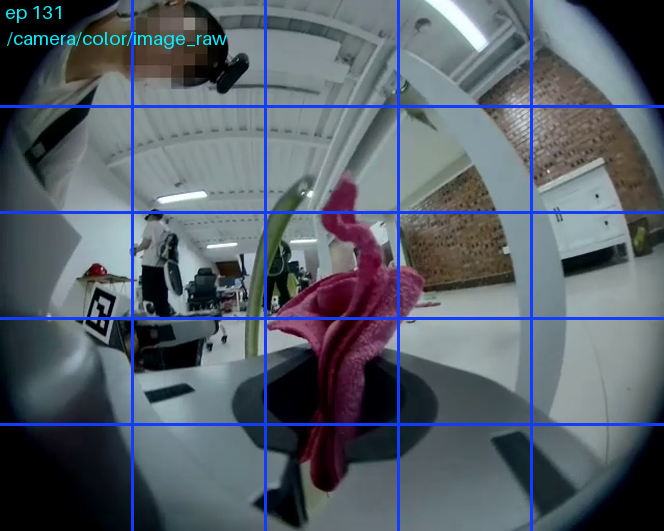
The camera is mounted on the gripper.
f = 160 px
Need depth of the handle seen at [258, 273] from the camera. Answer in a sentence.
The photo places the handle seen at [258, 273] at a depth of 0.16 meters.
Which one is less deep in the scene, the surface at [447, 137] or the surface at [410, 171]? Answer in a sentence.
Weighing the surface at [447, 137] against the surface at [410, 171] for camera distance, the nearer is the surface at [447, 137].
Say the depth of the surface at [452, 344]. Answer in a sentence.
From the viewpoint of this photo, the surface at [452, 344] is 0.46 meters away.
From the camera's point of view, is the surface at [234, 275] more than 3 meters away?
Yes
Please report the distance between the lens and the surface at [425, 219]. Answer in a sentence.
From the lens, the surface at [425, 219] is about 2.42 meters away.
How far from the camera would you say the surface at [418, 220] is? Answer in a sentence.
In this image, the depth of the surface at [418, 220] is roughly 2.57 meters.
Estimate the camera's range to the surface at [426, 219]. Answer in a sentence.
Measured from the camera, the surface at [426, 219] is 2.40 meters away.
